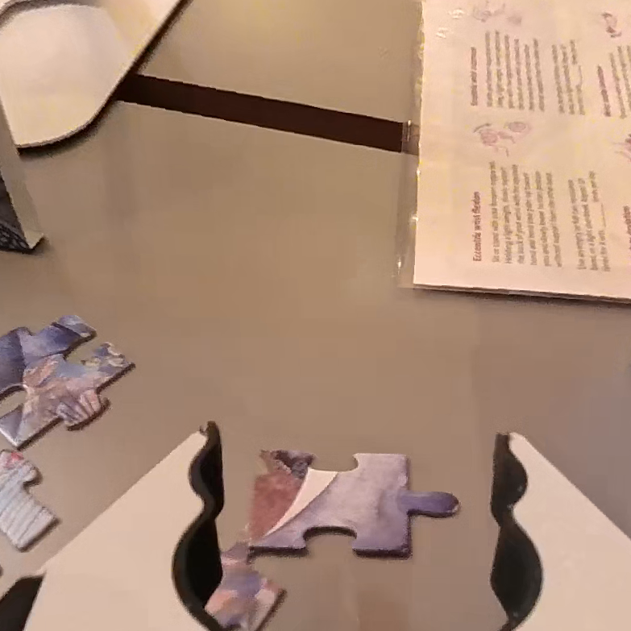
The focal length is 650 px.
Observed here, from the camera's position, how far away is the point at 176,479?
0.362ft

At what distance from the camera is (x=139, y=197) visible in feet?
0.941

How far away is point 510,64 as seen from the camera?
34.1 cm

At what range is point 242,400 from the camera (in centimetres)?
21.7

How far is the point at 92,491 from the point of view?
195 mm

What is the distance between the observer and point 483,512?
0.185 metres

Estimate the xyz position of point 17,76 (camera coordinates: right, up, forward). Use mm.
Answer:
(-130, 96, 337)

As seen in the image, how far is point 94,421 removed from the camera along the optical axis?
213 millimetres

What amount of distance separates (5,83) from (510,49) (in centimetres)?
23.0

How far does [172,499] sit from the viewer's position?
0.105 meters

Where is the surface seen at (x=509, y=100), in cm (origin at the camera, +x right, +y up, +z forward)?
(8.9, 8.9, 32.3)

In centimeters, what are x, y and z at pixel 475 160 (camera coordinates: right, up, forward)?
(6.8, 5.9, 29.4)

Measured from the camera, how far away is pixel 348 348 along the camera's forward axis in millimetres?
231
